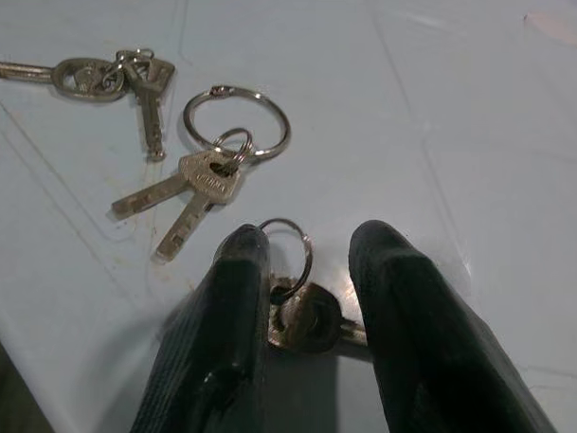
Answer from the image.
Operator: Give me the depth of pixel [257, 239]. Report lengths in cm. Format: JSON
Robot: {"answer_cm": 10.3}
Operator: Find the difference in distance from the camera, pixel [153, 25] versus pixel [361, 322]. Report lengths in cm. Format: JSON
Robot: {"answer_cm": 5.8}
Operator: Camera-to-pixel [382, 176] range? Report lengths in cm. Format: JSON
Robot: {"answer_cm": 15.1}
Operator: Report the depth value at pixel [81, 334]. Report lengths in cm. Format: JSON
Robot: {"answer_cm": 9.3}
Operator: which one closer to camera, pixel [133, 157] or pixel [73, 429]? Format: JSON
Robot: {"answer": "pixel [73, 429]"}
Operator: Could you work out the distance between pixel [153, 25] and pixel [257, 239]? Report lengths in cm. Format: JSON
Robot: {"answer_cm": 12.0}
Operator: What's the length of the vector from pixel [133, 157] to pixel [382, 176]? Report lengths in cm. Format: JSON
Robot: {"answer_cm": 9.1}
